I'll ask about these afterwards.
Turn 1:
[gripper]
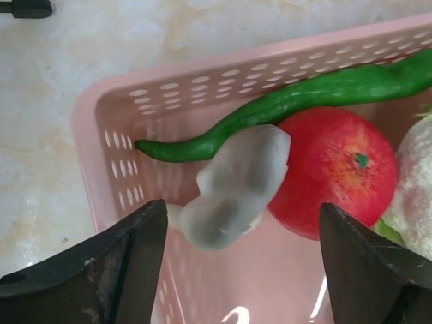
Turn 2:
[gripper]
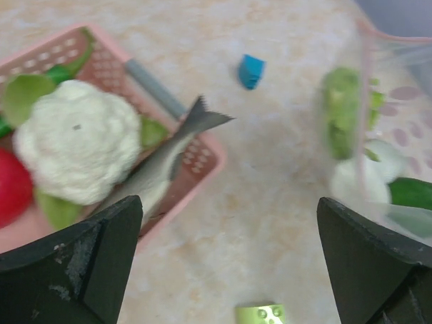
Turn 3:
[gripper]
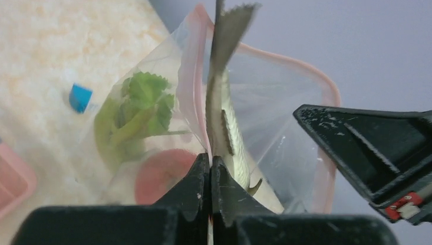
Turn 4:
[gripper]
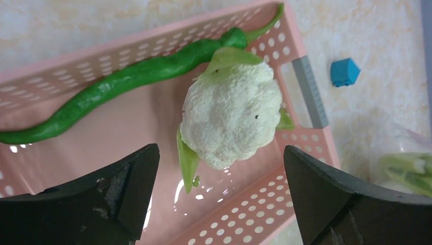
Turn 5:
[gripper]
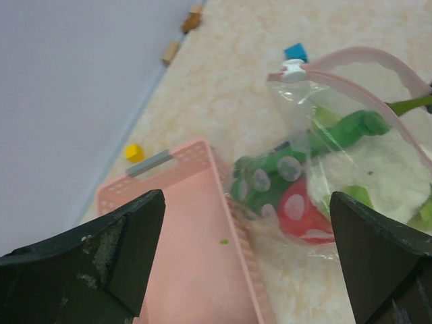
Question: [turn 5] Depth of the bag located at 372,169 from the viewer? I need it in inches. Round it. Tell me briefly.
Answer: Approximately 9 inches.

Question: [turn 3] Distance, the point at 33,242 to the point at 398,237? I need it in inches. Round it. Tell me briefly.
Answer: roughly 29 inches

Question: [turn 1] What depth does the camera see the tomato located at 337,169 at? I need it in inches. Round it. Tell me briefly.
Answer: Maybe 7 inches.

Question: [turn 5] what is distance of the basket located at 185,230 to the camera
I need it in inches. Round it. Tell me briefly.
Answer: About 19 inches.

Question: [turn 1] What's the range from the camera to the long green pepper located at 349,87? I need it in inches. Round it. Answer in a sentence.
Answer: It's about 8 inches away.

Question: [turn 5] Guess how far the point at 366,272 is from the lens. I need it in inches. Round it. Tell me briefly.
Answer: Looks like 4 inches.

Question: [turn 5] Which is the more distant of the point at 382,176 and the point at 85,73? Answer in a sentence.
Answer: I think the point at 85,73.

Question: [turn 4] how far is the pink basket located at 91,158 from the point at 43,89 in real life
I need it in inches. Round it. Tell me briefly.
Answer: Looks like 3 inches.

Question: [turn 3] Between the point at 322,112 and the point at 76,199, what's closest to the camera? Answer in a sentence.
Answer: The point at 322,112 is closer to the camera.

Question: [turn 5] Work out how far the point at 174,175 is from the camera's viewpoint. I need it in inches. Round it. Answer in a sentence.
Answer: It's 20 inches away.

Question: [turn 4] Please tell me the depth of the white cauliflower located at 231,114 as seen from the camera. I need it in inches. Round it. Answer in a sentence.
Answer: The depth is 7 inches.

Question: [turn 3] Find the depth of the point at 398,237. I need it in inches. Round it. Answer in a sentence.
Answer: I'd say 22 inches.

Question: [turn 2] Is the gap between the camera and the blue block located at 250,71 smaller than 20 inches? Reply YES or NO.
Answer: YES

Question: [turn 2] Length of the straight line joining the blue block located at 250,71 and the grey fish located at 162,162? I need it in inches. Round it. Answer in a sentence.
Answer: I'd say 8 inches.

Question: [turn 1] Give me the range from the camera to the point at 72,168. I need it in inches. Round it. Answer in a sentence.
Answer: Its depth is about 10 inches.

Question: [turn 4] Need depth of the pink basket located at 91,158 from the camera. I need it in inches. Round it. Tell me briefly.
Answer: Approximately 8 inches.

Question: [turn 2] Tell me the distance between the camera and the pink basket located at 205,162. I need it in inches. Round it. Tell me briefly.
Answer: Roughly 13 inches.

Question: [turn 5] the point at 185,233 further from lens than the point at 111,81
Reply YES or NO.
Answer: NO

